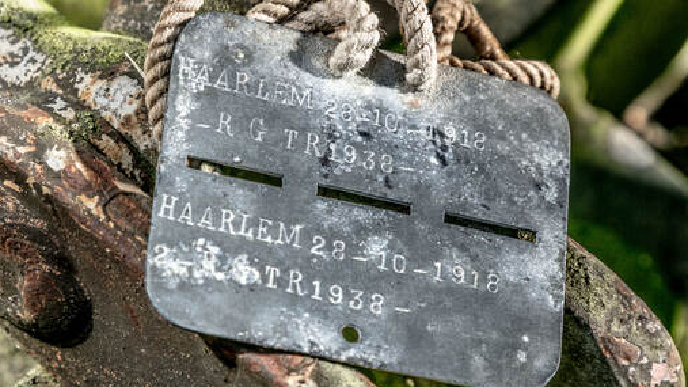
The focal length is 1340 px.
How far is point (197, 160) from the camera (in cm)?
16.8
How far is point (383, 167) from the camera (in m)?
0.171
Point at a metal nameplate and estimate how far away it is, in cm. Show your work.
Location: (358, 209)
Endpoints: (163, 140), (562, 283)
Apparent span = sqrt((562 - 163)**2 + (283 - 140)**2) = 424 px
True span ~ 5.4 cm
Depth = focal length * true span / apparent span = 1340 * 5.4 / 424 = 17.1 cm
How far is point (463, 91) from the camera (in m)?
0.179
